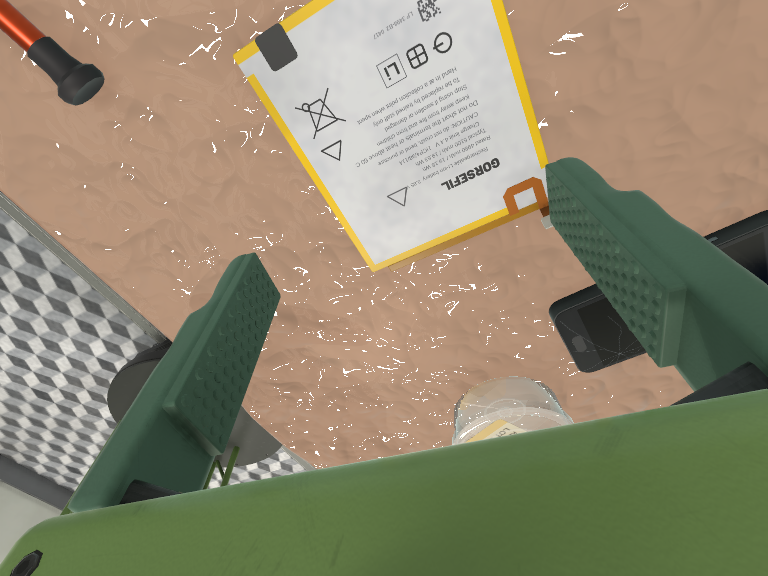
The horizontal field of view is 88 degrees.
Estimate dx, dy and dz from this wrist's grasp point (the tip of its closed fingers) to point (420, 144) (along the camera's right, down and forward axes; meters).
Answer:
(0.010, -0.044, 0.028)

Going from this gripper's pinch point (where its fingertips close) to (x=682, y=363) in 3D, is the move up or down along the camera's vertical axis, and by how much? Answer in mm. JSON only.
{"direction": "down", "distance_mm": 34}

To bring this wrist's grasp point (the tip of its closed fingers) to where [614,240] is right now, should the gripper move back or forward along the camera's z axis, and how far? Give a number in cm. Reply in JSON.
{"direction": "back", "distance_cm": 5.5}

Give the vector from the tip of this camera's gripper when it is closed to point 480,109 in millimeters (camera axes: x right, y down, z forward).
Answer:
(34, -55, 20)

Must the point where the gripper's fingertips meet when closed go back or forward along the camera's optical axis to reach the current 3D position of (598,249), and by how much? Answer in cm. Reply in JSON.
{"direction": "back", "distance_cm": 4.4}

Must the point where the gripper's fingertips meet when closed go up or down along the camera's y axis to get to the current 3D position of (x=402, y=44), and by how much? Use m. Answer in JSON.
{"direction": "up", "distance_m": 0.074}

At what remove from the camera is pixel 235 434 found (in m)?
1.16

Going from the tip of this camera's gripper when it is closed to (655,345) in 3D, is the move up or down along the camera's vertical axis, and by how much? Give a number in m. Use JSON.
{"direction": "down", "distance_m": 0.030}

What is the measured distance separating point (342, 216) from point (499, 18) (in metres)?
0.10

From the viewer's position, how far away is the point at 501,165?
0.18 metres

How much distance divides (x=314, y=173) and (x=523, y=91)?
94 mm

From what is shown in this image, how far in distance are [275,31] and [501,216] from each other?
0.404 feet

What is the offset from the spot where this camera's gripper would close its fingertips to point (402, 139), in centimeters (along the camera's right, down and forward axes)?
(0.3, -4.6, 2.7)

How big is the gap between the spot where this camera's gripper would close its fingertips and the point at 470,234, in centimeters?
6.7

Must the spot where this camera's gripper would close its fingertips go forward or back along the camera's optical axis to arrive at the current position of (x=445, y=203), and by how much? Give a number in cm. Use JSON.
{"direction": "forward", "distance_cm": 4.4}

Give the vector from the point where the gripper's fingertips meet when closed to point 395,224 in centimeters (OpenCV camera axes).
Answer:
(0.0, -1.3, 5.1)

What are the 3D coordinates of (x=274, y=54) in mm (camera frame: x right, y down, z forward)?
(-42, -90, 154)

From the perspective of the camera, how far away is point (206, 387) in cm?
10.4

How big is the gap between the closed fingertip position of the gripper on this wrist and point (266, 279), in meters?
0.05

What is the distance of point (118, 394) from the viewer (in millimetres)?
1061
